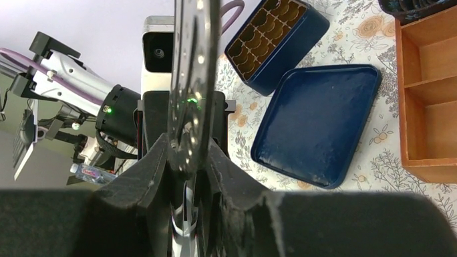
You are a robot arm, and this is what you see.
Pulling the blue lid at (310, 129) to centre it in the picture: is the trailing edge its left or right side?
right
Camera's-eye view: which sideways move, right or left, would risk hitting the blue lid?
right
